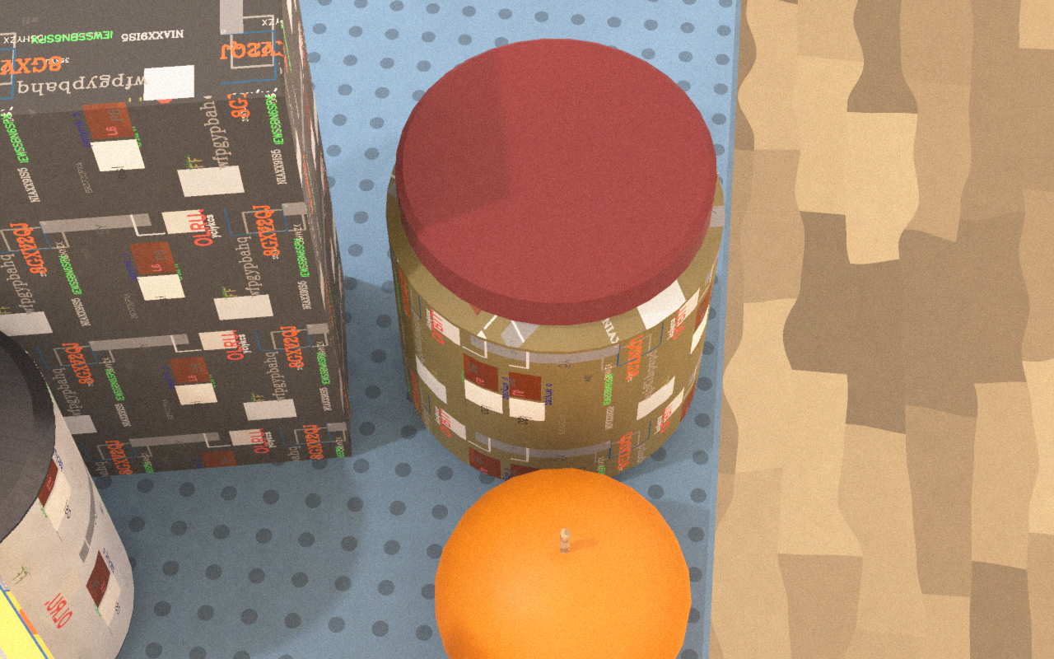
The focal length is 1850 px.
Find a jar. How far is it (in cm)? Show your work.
Position in the image: (553, 256)
Edges: (392, 264), (718, 252)
Size in the image = √((718 - 392)² + (264 - 252)²) = 326 px
True size ≈ 8.5 cm
Depth = focal length × true size / size in the image = 1850 × 8.5 / 326 = 48.2 cm
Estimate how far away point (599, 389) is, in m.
0.49
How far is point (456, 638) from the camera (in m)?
0.48
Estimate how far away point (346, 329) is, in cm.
57.1
